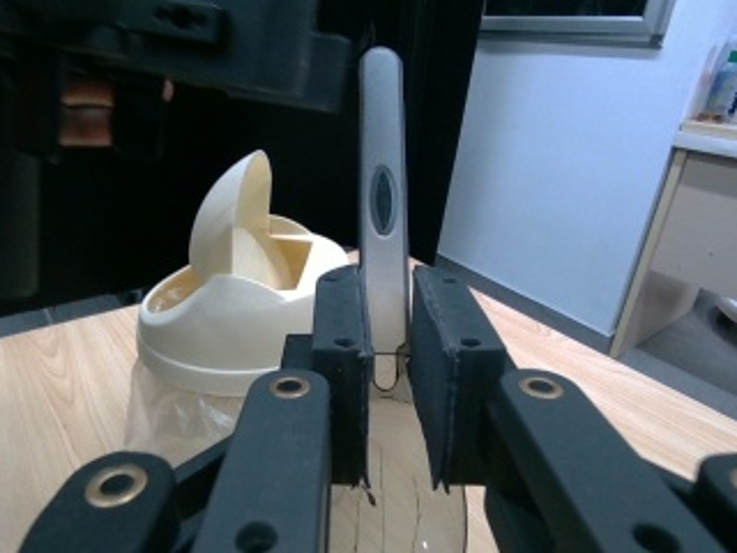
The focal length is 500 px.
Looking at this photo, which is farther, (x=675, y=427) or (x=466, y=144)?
(x=466, y=144)

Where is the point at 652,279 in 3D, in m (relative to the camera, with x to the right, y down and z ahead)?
(0.848, 0.010, 1.533)

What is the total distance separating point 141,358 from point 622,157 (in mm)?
1480

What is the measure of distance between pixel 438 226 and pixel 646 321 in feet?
2.38

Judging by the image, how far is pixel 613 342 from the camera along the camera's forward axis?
159.4 centimetres

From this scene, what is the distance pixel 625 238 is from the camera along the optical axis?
148.6 cm

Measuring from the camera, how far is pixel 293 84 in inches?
4.81

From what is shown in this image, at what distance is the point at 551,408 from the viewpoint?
6.7 cm

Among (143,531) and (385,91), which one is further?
(385,91)

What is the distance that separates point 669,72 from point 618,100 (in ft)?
0.43

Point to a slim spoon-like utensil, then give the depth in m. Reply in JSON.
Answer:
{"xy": [383, 197], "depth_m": 0.111}

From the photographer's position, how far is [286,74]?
0.396 ft

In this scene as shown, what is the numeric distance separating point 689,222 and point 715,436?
44.34 inches

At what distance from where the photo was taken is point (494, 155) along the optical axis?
5.712ft

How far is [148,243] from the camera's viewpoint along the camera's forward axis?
1.09m

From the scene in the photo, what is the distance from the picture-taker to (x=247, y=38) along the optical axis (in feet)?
0.38

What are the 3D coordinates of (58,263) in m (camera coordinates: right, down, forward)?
(-0.631, -0.026, 0.985)

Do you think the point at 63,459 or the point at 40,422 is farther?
the point at 40,422

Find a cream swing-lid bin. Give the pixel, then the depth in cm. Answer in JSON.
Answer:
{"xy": [238, 296], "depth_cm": 24.6}
